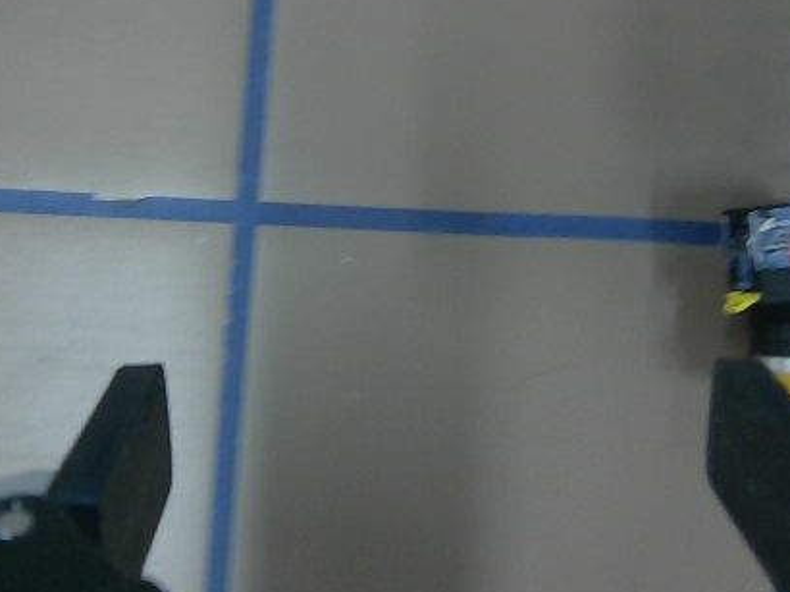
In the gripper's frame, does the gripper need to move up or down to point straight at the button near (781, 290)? Shift down.
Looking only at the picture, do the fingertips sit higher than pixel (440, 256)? No.
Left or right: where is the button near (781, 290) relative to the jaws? Looks like right.
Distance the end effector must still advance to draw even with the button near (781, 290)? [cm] That'd be 19.6 centimeters.
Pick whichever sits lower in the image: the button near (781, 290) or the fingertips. The fingertips are lower in the image.
